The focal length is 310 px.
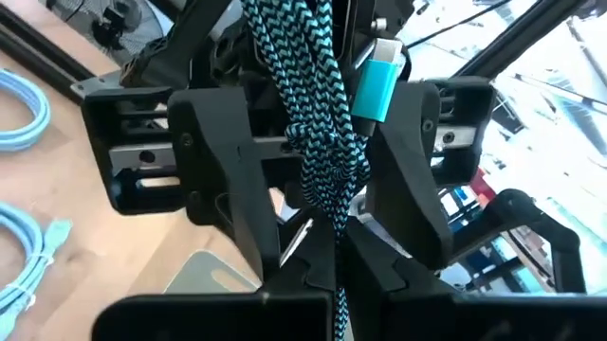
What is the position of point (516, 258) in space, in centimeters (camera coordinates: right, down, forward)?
(239.3, 96.5, 345.7)

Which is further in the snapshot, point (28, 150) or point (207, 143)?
point (28, 150)

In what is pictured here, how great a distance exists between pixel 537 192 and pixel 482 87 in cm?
493.3

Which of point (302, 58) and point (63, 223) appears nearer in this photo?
point (302, 58)

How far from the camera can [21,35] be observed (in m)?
0.493

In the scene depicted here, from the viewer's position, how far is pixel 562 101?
3800 mm

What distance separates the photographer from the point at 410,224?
97mm

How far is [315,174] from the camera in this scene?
104 mm

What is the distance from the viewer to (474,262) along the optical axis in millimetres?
3717

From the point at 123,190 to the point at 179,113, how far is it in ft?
0.179

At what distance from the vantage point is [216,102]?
4.58 inches

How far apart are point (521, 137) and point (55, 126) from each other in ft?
16.242

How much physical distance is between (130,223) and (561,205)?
498.1 centimetres

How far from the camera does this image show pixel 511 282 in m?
3.479

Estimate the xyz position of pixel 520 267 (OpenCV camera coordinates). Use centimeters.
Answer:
(242.3, 106.7, 343.6)

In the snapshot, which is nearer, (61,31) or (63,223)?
(63,223)

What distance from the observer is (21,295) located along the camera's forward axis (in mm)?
283
